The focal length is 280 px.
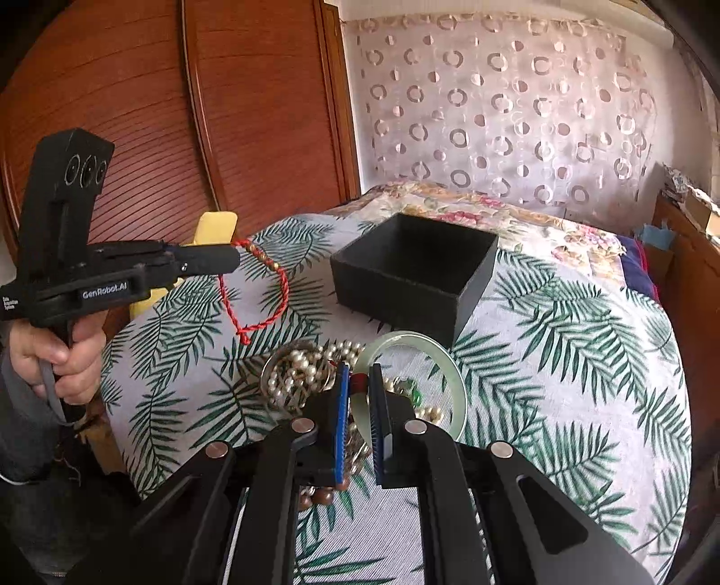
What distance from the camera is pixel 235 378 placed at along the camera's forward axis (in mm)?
228

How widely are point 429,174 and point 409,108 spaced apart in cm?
56.9

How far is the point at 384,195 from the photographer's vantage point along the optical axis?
1.285 meters

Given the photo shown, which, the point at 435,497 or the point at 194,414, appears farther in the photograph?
the point at 194,414

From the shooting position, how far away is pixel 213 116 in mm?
687

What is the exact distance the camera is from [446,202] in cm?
126.5

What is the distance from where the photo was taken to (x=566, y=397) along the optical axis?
6.49 inches

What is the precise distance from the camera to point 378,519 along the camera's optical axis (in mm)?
129

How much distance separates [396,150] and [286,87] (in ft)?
4.392

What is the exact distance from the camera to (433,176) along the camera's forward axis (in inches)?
78.02

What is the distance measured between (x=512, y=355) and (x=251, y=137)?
108.0 centimetres

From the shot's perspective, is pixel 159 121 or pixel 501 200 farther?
pixel 501 200

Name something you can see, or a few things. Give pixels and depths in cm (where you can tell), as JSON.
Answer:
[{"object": "red cord bracelet", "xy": [266, 297]}, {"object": "wooden wardrobe", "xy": [180, 113], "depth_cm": 60.5}, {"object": "pale green jade bangle", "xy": [450, 360]}]

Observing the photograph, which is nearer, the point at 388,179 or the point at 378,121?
the point at 378,121

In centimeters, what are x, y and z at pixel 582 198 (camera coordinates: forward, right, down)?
(136.3, 157.4, -74.1)

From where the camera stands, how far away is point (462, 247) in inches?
11.23

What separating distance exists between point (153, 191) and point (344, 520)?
0.960m

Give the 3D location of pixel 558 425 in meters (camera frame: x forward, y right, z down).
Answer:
(0.150, 0.147, 0.090)
